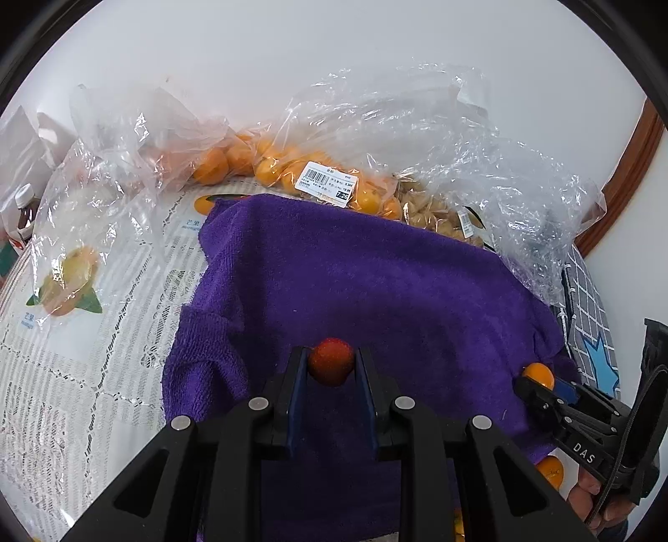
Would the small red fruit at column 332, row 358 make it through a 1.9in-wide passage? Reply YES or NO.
YES
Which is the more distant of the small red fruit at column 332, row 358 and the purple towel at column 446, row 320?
The purple towel is the farther one.
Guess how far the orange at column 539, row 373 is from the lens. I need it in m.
I'd say 0.165m.
